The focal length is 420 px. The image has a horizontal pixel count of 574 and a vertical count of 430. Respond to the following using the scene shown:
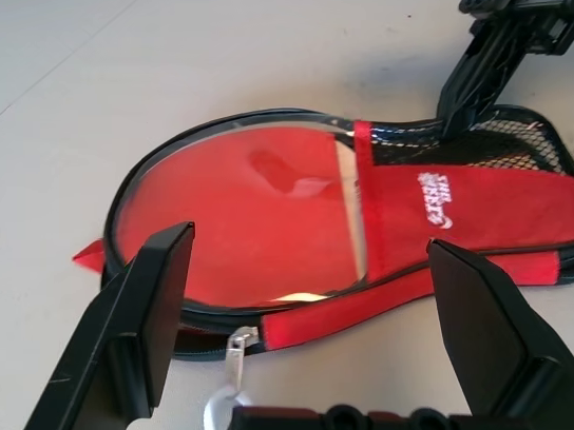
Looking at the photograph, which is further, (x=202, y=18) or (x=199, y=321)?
(x=202, y=18)

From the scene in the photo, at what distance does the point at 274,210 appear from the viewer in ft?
0.79

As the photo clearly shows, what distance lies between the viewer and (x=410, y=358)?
0.625 feet

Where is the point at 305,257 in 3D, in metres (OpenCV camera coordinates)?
(0.010, 0.022, 0.217)

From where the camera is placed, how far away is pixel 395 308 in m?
0.21

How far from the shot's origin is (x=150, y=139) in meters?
0.33

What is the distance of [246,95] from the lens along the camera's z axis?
0.35m

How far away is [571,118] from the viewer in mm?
287

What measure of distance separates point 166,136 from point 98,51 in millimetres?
191

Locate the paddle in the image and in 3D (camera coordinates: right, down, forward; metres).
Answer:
(245, 207), at (-0.025, -0.005, 0.246)

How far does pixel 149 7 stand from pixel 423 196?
0.43 metres

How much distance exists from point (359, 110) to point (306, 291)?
0.17m

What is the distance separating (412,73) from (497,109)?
89mm

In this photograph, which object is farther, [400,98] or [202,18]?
[202,18]

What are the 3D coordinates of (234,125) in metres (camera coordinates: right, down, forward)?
(-0.037, -0.062, 0.292)

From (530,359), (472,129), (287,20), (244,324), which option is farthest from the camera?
(287,20)

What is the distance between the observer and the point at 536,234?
8.23 inches

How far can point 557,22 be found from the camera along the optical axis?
23.6 cm
